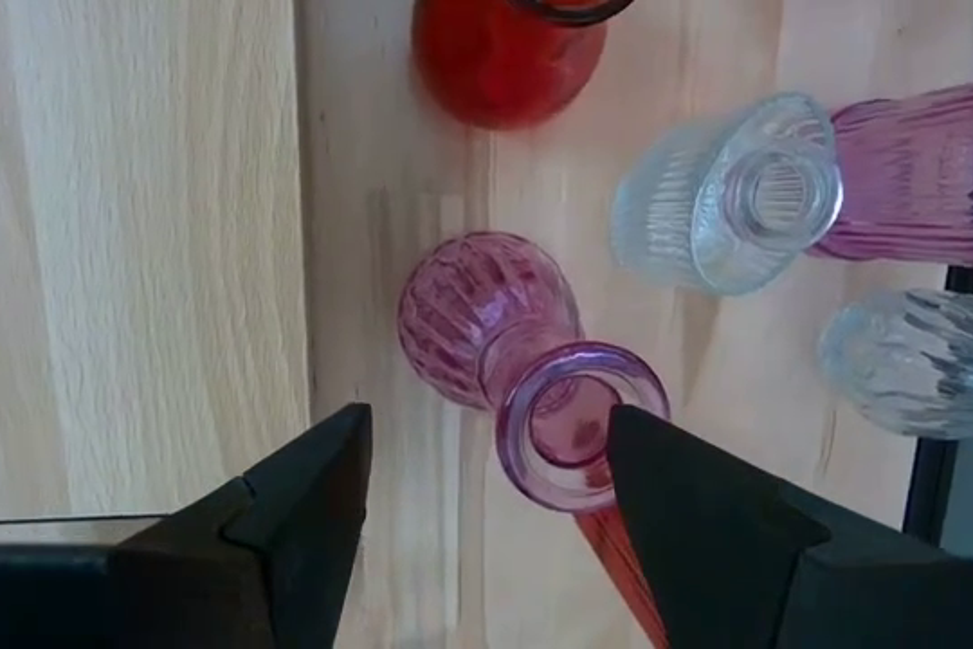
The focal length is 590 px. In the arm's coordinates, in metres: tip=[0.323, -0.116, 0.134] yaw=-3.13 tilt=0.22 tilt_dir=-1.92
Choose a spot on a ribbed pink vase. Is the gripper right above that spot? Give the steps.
Ribbed pink vase: pixel (928, 145)
Spot straight below the gripper: (444, 324)
Error right in the image ≈ 0.150 m
Error up in the image ≈ 0.066 m
Image right, in the arm's axes = (cos(yaw), sin(yaw)) = (cos(-3.13), sin(-3.13)) = (-1.000, -0.012)
Image up, in the arm's axes = (-sin(yaw), cos(yaw)) = (0.012, -1.000)
Move = error right × image right + error up × image up = 0.150 × (-1.000, -0.012) + 0.066 × (0.012, -1.000) = (-0.149, -0.068) m
Target = tip + move = (0.323, -0.116) + (-0.149, -0.068) = (0.174, -0.184) m
Distance to move = √((-0.149)² + (-0.068)²) = 0.164 m
Lined up (within 0.02 m)? 0.164 ≥ 0.02, so no
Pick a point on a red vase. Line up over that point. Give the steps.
Red vase: pixel (507, 53)
Spot straight below the gripper: (444, 324)
Error right in the image ≈ 0.015 m
Error up in the image ≈ 0.092 m
Image right, in the arm's axes = (cos(yaw), sin(yaw)) = (cos(-3.13), sin(-3.13)) = (-1.000, -0.012)
Image up, in the arm's axes = (-sin(yaw), cos(yaw)) = (0.012, -1.000)
Move = error right × image right + error up × image up = 0.015 × (-1.000, -0.012) + 0.092 × (0.012, -1.000) = (-0.014, -0.092) m
Target = tip + move = (0.323, -0.116) + (-0.014, -0.092) = (0.309, -0.208) m
Distance to move = √((-0.014)² + (-0.092)²) = 0.093 m
Lined up before the move (within 0.02 m)? 0.093 ≥ 0.02, so no
